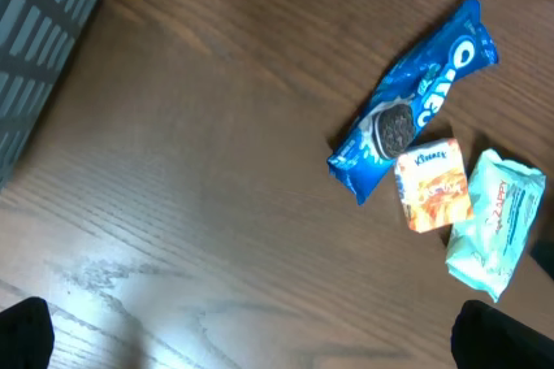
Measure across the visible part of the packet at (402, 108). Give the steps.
Actual size ≈ 17.6 cm
Edges: (337, 177), (481, 26)
Apparent size = sqrt((481 - 337)^2 + (177 - 26)^2) = 209 px
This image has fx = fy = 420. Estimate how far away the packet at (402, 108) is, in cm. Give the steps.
Depth = focal length * actual size / apparent size = 420 * 17.6 / 209 = 35.4 cm
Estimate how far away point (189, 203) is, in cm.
36.7
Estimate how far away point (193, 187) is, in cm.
36.6
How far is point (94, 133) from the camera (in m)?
0.35
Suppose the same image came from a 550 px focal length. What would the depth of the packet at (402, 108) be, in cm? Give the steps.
Depth = focal length * actual size / apparent size = 550 * 17.6 / 209 = 46.3 cm
